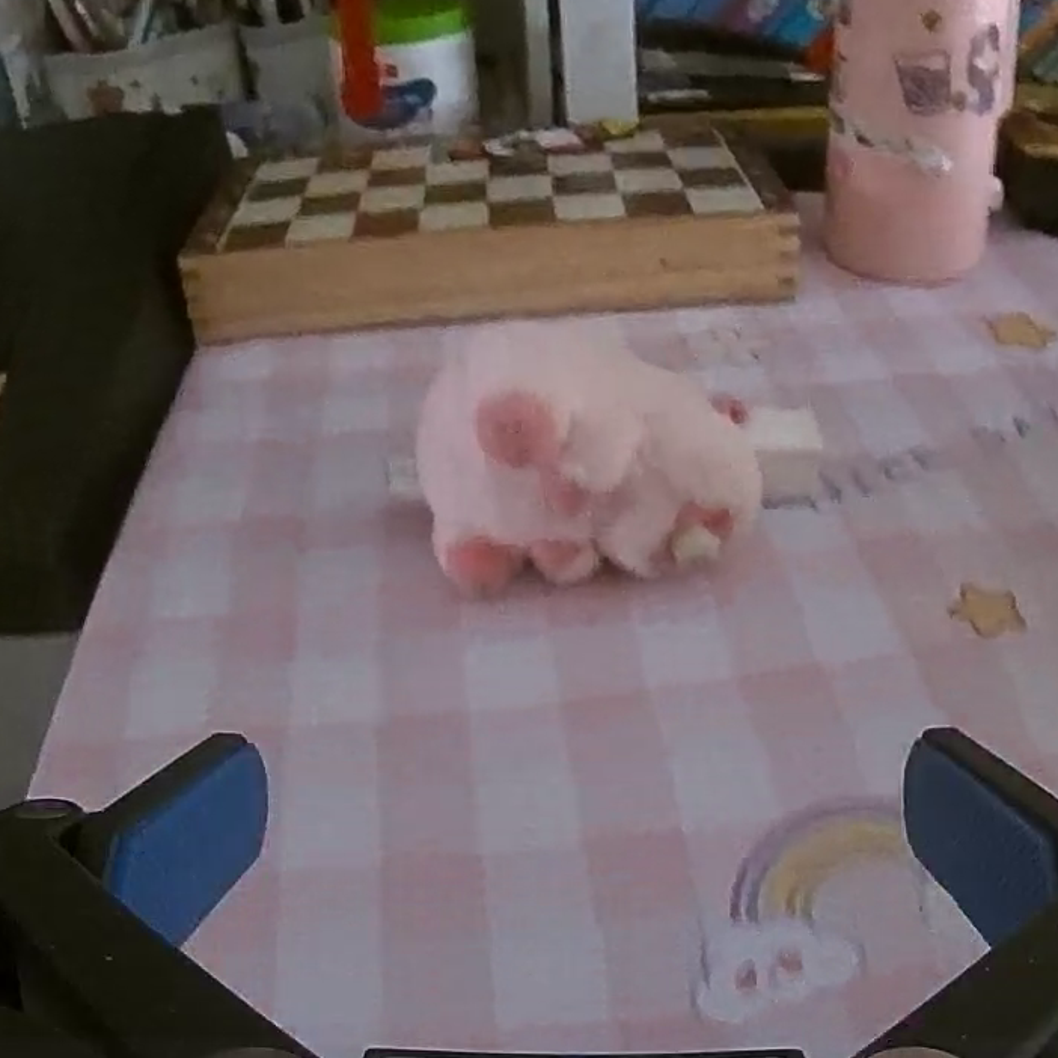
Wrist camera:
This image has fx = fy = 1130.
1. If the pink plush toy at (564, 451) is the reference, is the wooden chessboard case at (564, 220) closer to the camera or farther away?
farther
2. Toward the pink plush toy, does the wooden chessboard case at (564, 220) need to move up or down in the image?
down
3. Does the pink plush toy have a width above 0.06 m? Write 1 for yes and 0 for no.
1
